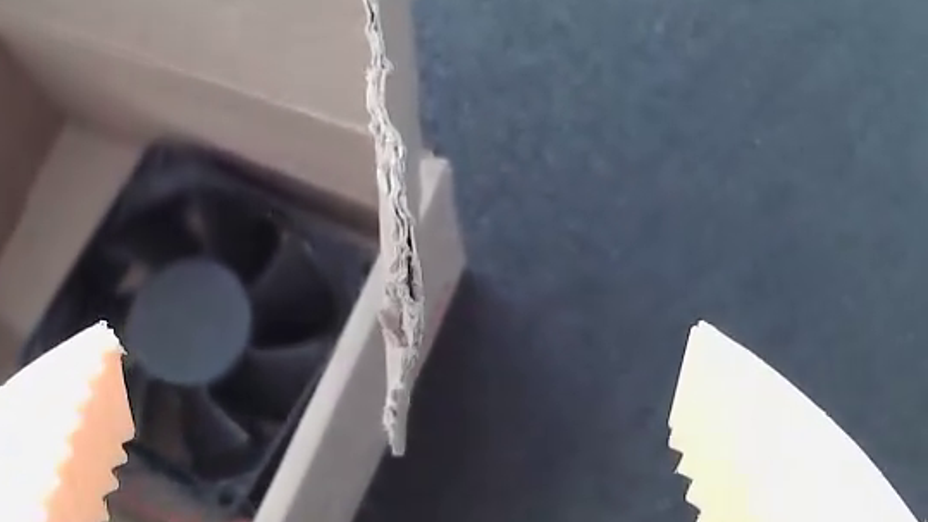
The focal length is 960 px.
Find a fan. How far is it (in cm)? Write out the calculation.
Pixel: (222, 300)
Edge pixels: (136, 432), (276, 209)
Apparent size = √((276 − 136)² + (432 − 209)²) = 263 px
Actual size ≈ 8.4 cm
Distance = focal length × actual size ÷ apparent size = 960 × 8.4 ÷ 263 = 30.7 cm
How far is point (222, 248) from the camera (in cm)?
29.8
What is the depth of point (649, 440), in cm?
28.4
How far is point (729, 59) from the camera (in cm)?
33.0
